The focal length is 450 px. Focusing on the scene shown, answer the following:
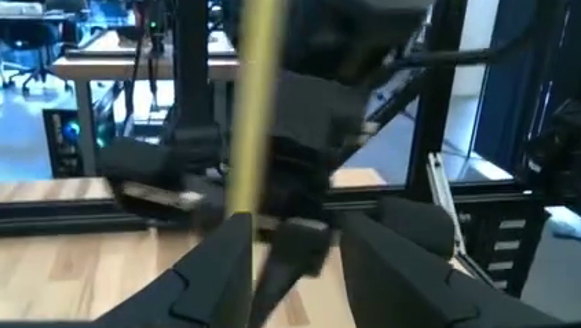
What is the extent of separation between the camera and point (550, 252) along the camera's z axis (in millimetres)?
2257

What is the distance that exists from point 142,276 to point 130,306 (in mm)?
537

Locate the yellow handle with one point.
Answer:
[255, 69]

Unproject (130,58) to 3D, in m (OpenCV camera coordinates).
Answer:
(-0.668, -0.438, 1.803)

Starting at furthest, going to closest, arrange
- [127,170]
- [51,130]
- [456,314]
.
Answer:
[51,130], [127,170], [456,314]

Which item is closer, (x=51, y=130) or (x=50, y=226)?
(x=50, y=226)

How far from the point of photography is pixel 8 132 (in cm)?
320.2

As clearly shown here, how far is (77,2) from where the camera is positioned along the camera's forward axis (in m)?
3.41

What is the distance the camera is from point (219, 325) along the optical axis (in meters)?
0.07

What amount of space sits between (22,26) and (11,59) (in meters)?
0.48

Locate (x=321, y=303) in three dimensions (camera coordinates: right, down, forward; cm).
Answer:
(3.6, 16.5, 53.3)

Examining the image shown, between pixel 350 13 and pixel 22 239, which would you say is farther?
pixel 22 239

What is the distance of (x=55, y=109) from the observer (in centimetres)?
227.0

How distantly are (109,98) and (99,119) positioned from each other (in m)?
0.24

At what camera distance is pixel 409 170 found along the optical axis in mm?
722

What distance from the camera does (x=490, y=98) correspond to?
121.18 inches

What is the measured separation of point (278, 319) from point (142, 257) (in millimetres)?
211

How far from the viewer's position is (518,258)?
816mm
